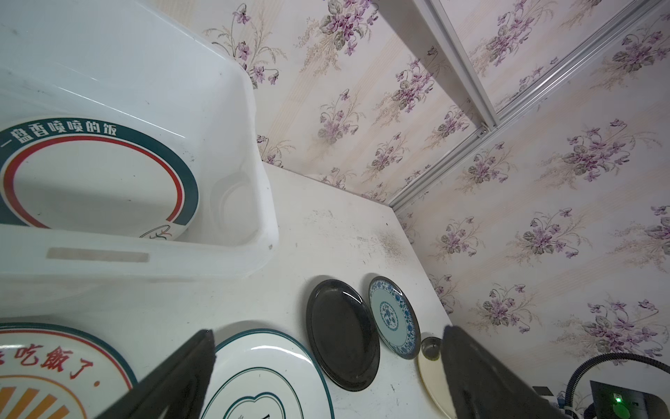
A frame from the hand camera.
distance from camera to the surface at [270, 83] = 44 cm
the surface at [524, 182] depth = 66 cm
banded plate position in the image = [94, 177]
